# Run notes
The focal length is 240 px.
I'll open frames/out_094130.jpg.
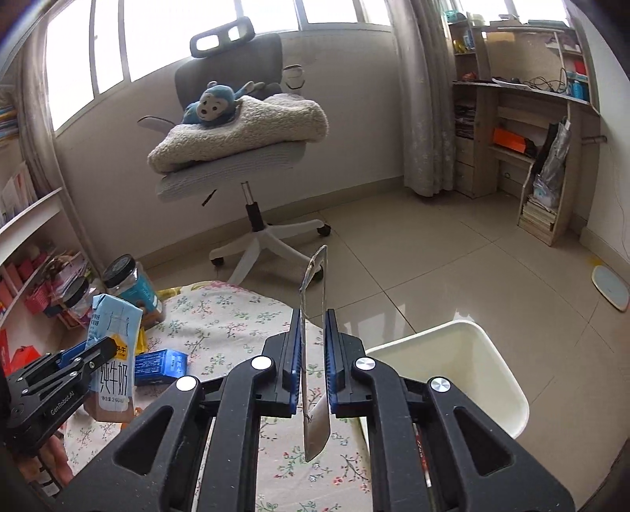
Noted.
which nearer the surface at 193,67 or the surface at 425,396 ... the surface at 425,396
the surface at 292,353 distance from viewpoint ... 85 millimeters
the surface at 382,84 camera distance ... 1108 millimeters
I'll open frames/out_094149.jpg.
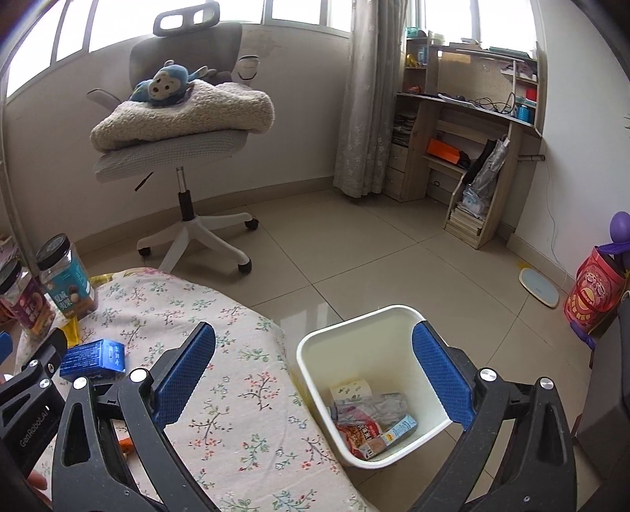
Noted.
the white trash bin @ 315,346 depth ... 355 millimeters
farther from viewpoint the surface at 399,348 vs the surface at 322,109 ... the surface at 322,109
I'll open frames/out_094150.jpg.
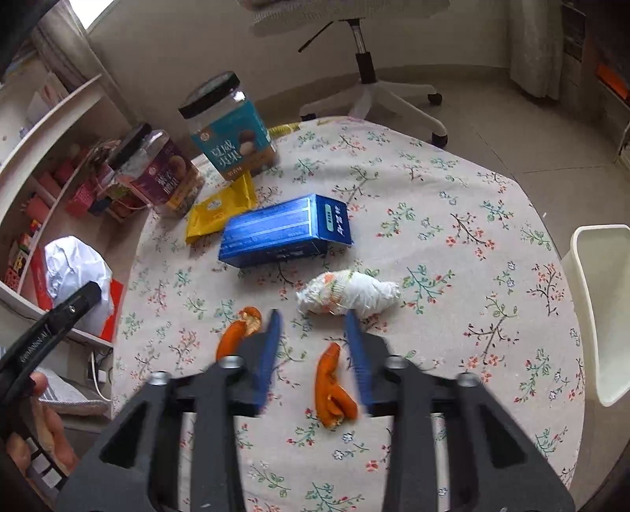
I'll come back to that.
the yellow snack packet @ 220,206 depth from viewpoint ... 315 millimeters
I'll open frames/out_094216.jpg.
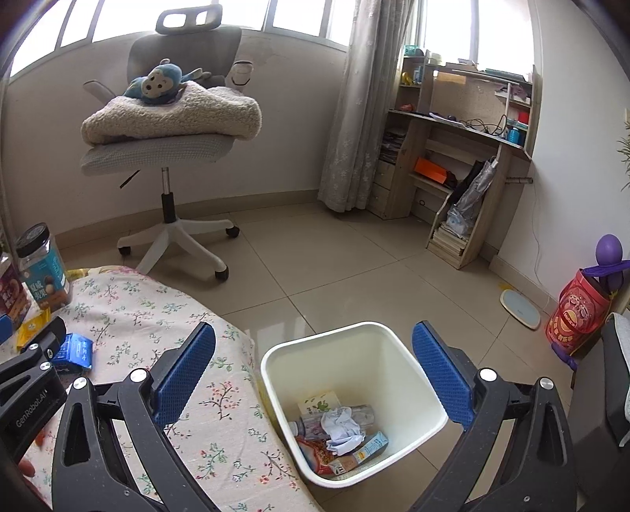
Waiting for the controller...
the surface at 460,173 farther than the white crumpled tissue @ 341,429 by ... 907 millimeters
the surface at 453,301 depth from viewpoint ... 901 millimeters
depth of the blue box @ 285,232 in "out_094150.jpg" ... 230 millimeters
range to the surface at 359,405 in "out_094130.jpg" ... 63 millimeters
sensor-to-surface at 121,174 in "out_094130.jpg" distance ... 944 millimeters
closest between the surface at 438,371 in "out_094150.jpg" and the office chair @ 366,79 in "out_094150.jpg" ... the surface at 438,371 in "out_094150.jpg"
